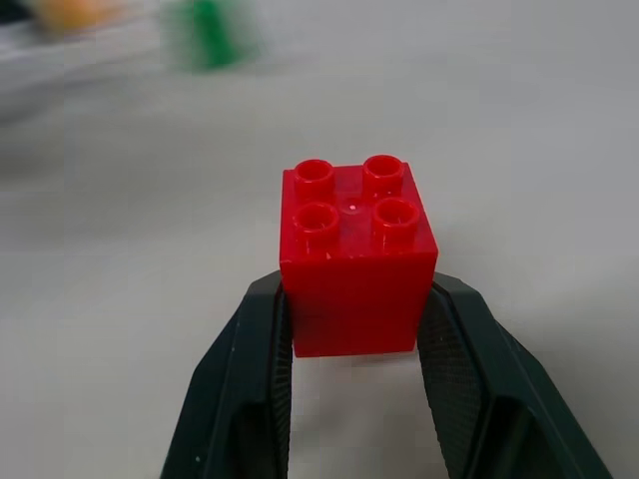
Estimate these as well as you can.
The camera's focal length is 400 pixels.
additional distance the spot at (223, 16) beyond the spot at (469, 437) (millimeters)	190
camera depth of the spot at (236, 397) (millimeters)	59
depth reading for the spot at (428, 300) (millimeters)	82
the spot at (219, 29) depth from viewpoint (millimeters)	257
real distance the spot at (317, 296) to the spot at (360, 215) (millimeters)	20
